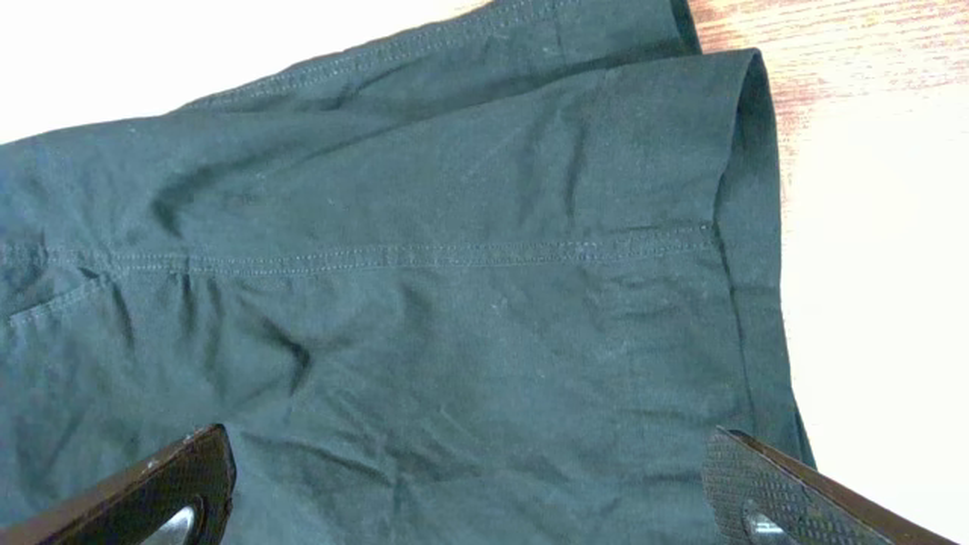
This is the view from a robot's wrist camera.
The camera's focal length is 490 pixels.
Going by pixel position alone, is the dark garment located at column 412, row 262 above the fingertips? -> yes
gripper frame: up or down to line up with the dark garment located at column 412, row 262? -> down
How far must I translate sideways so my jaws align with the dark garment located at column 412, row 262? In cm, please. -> 3.5 left
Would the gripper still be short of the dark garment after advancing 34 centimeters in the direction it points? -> no
